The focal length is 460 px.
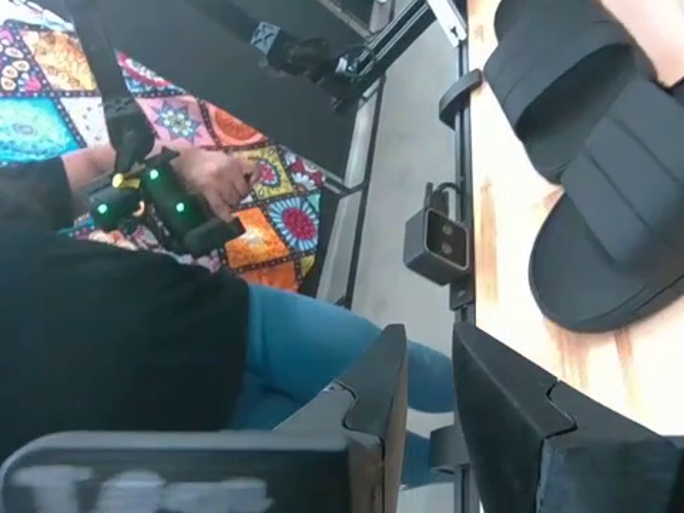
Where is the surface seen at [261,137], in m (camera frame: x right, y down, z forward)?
(-0.415, -0.624, 2.482)

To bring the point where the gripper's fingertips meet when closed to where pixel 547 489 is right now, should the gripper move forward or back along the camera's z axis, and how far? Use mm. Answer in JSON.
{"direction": "back", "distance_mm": 52}

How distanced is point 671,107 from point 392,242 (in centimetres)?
185.0

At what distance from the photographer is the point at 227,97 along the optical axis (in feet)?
8.01

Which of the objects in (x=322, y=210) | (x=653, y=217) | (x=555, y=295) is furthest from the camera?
(x=322, y=210)

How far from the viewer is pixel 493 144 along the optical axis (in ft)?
1.32

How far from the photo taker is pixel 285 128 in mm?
2617

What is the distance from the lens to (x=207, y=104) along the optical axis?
92.61 inches

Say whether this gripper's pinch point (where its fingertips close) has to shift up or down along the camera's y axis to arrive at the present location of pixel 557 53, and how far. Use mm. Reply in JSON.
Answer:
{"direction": "up", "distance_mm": 155}

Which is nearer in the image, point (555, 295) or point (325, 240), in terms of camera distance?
point (555, 295)

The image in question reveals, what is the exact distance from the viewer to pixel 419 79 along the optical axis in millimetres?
2586

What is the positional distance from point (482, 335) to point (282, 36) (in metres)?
0.71

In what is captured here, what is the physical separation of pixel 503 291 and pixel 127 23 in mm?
2508

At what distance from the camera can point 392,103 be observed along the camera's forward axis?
275.4 centimetres

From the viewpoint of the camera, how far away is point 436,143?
2094 mm

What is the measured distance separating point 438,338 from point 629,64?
52.73 inches

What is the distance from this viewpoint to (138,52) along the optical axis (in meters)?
2.24

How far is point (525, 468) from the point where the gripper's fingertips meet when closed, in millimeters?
47

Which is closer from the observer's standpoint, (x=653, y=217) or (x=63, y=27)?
(x=653, y=217)

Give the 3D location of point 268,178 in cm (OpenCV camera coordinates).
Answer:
(-36.5, -39.4, 239.7)

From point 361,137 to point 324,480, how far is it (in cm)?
299.0

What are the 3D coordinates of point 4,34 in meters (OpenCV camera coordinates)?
(-1.296, -0.858, 1.915)

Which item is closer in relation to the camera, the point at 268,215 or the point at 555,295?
the point at 555,295

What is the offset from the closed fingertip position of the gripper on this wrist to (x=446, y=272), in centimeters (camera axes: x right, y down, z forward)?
(5.9, -0.7, 23.9)

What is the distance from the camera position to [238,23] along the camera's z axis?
695 millimetres

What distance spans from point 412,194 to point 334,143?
922 mm

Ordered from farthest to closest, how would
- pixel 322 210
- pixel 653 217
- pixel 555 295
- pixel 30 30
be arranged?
1. pixel 322 210
2. pixel 30 30
3. pixel 555 295
4. pixel 653 217
